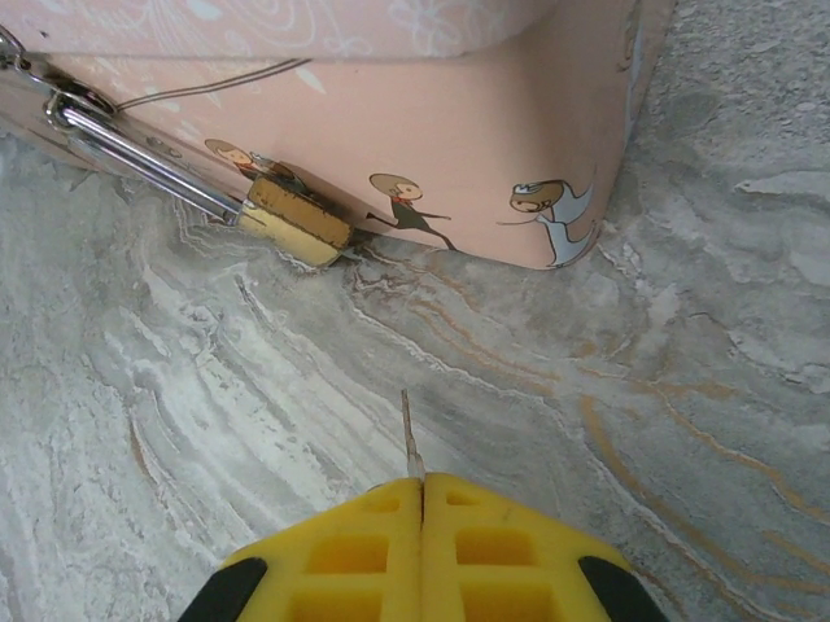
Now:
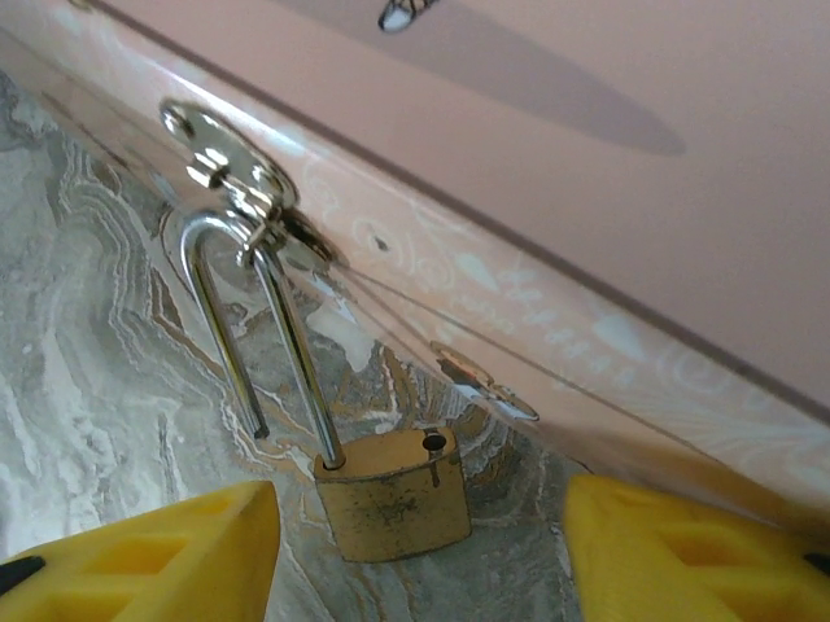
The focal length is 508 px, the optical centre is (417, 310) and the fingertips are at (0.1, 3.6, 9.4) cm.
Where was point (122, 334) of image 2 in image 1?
[193, 243]
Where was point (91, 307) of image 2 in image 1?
[167, 238]
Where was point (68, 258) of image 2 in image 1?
[142, 219]
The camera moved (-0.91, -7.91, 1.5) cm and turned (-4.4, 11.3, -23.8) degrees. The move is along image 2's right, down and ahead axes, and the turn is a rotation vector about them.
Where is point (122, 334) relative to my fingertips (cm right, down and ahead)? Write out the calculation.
In image 1: (193, 243)
Lens distortion: small
Corrected for the turn = (193, 243) rotated by (4.4, -11.3, 23.8) degrees = (120, 75)
Disparity in y = 75 - 334 = -259 px
Pixels from centre = 75 - 310 = -235 px
Depth = (focal length * move down - pixels from centre * move ahead) / disparity = (508 * (-7.91) - (-235) * 1.5) / (-259) = (-4018.28 - (-352.5)) / (-259) = -3665.78 / (-259) = 14.2 cm
Right of the camera = (x - centre x) * depth / focal length = (122 - 417) * 14.2 / 508 = -8.2 cm
Down from the camera = (y - centre y) * depth / focal length = (334 - 310) * 14.2 / 508 = 0.7 cm
From the fingertips = (right, down, depth) - fingertips = (-8.2, 0.7, 14.2) - (0.1, 3.6, 9.4) = (-8.3, -2.9, 4.8) cm
Between the fingers? no
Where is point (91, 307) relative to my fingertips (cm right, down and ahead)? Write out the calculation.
In image 1: (167, 238)
Lens distortion: small
Corrected for the turn = (167, 238) rotated by (4.4, -11.3, 23.8) degrees = (92, 55)
Disparity in y = 55 - 307 = -252 px
Pixels from centre = 55 - 310 = -255 px
Depth = (focal length * move down - pixels from centre * move ahead) / disparity = (508 * (-7.91) - (-255) * 1.5) / (-252) = (-4018.28 - (-382.5)) / (-252) = -3635.78 / (-252) = 14.4 cm
Right of the camera: about -9.4 cm
Down from the camera: about -0.1 cm
From the fingertips = (right, down, depth) - fingertips = (-9.4, -0.1, 14.4) - (0.1, 3.6, 9.4) = (-9.5, -3.7, 5.0) cm
Between the fingers? no
